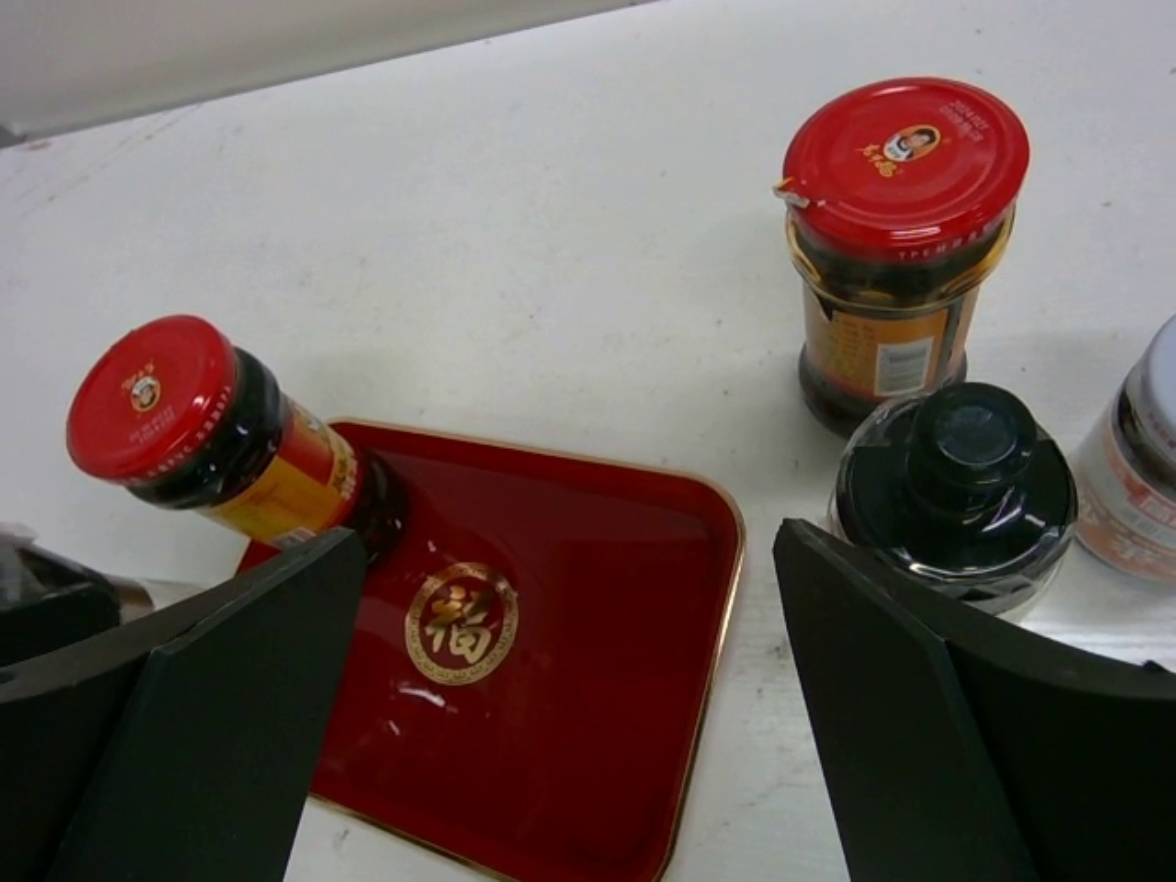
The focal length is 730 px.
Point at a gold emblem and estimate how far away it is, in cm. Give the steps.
Pixel: (463, 614)
Opposite edges: (434, 680), (490, 568)
Size in pixels = sqrt((490 - 434)^2 + (680 - 568)^2) = 125 px
Real size: about 5.4 cm
Depth = focal length * real size / size in pixels = 730 * 5.4 / 125 = 31.5 cm
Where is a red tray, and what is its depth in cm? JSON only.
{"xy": [517, 721], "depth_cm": 29.9}
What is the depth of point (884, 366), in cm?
25.3
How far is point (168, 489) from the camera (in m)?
0.248
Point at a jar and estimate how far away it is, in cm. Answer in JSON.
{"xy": [904, 173], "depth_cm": 20.0}
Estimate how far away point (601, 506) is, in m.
0.329
